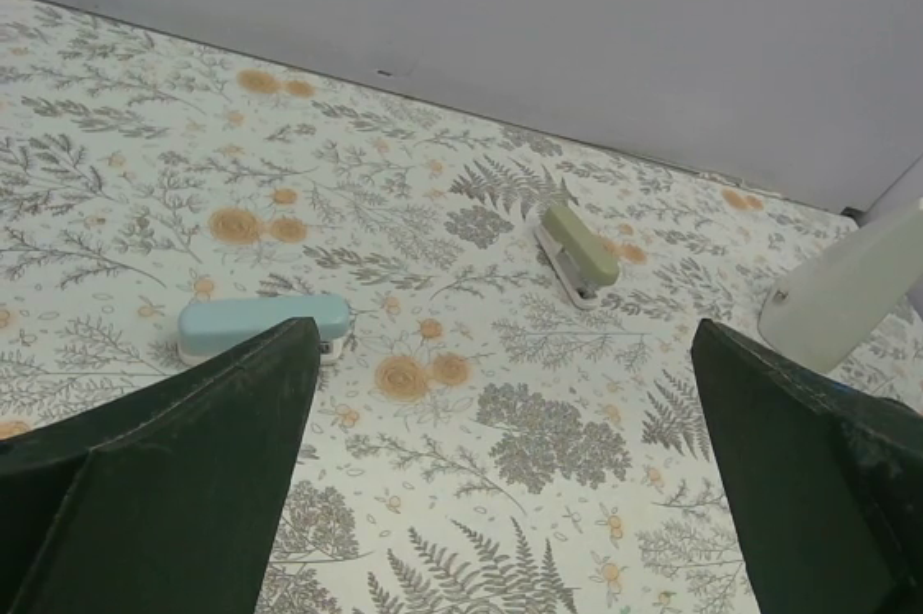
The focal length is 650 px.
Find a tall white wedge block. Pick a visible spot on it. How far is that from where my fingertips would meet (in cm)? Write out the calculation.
Where the fingertips would meet: at (506, 335), depth ≈ 14.9 cm
Tall white wedge block: at (823, 307), depth ≈ 65.3 cm
Ahead = object depth − fingertip depth = 65.3 − 14.9 = 50.4 cm
Right of the fingertips ≈ 31.8 cm
Down from the fingertips ≈ 3.4 cm
Straight-line distance = √(ahead² + right² + down²) = √(50.4² + 31.8² + 3.4²) = 59.7 cm
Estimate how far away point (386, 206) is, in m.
0.594
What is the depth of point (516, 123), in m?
0.815
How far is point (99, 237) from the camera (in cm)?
45.4
